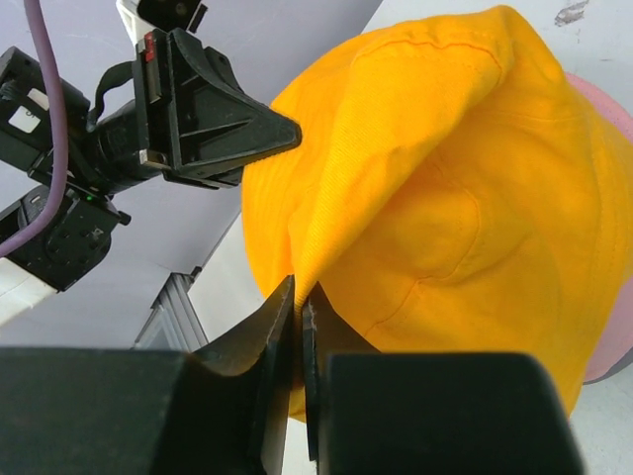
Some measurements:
### depth of the spot at pixel (x=92, y=227)
Looking through the camera, the spot at pixel (x=92, y=227) is about 30.5 centimeters away.

### How far is the spot at pixel (x=279, y=181) from where the picture was taken?
From the lens, the spot at pixel (x=279, y=181) is about 23.2 centimeters away.

### From the camera, how far is the spot at pixel (x=437, y=325)?
Relative to the camera, the spot at pixel (x=437, y=325) sits at a depth of 16.1 centimeters.

